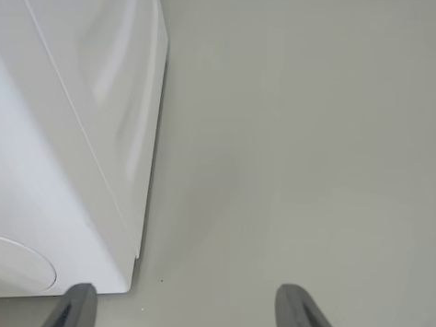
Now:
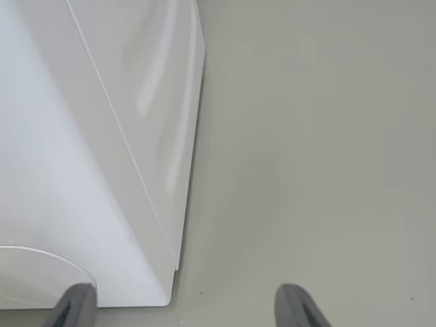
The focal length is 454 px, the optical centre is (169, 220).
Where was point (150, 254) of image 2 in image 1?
[109, 241]
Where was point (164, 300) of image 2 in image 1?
[123, 287]
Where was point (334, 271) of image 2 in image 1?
[288, 257]
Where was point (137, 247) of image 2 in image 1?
[95, 233]
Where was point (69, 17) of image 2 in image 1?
[22, 1]
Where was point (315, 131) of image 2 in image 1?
[274, 123]
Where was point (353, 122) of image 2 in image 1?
[309, 114]
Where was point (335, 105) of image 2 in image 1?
[292, 98]
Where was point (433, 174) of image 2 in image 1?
[383, 165]
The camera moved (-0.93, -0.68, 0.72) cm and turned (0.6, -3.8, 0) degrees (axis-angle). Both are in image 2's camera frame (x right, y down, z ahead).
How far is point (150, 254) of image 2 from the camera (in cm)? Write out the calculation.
In image 1: (109, 241)
Lens distortion: small
With the camera's turn undone = (109, 241) rotated by (-0.6, 3.8, 0) degrees = (139, 246)
Disparity in x = 139 - 150 = -11 px
Pixels from centre = 139 - 169 = -30 px
Depth = (focal length * move right - pixels from centre * move ahead) / disparity = (454 * (-0.93) - (-30) * 0.72) / (-11) = (-422.22 - (-21.6)) / (-11) = -400.62 / (-11) = 36.4 cm
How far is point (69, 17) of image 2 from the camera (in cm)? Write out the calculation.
In image 1: (22, 1)
Lens distortion: small
With the camera's turn undone = (22, 1) rotated by (-0.6, 3.8, 0) degrees = (55, 11)
Disparity in x = 55 - 69 = -14 px
Pixels from centre = 55 - 169 = -114 px
Depth = (focal length * move right - pixels from centre * move ahead) / disparity = (454 * (-0.93) - (-114) * 0.72) / (-14) = (-422.22 - (-82.08)) / (-14) = -340.14 / (-14) = 24.3 cm
